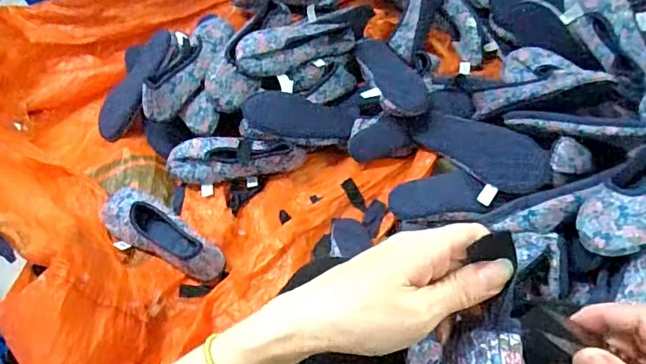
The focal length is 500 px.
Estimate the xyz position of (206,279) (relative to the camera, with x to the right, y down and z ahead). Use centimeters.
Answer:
(-20.1, 16.8, 86.1)

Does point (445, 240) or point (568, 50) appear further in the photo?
point (568, 50)

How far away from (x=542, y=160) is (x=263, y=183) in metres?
0.510

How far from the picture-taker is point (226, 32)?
1030mm

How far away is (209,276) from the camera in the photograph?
2.828 feet

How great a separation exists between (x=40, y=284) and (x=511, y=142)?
0.731 m

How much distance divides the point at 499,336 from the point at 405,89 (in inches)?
28.40

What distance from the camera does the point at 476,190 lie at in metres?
0.852

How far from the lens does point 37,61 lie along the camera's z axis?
1115 mm

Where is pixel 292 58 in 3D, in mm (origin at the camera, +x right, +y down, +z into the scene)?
(-60, -247, 1003)

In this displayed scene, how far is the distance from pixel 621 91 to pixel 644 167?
0.653 feet

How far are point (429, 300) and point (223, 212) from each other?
722mm

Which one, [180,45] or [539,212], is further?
[180,45]

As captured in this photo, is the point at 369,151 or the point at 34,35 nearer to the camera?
the point at 369,151

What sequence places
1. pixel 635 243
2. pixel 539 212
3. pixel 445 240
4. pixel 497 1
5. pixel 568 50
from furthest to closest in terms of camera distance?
1. pixel 497 1
2. pixel 568 50
3. pixel 539 212
4. pixel 635 243
5. pixel 445 240

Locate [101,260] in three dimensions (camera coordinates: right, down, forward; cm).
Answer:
(-35.7, 12.7, 80.7)

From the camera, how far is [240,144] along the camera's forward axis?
968 mm

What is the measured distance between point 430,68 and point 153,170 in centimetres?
61.4

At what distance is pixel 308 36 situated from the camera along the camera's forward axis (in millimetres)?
1012

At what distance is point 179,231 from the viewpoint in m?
0.875

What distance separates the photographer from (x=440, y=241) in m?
0.275

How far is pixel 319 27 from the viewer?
1.015 metres

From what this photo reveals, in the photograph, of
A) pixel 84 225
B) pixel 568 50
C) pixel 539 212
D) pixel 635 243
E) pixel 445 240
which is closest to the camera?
pixel 445 240
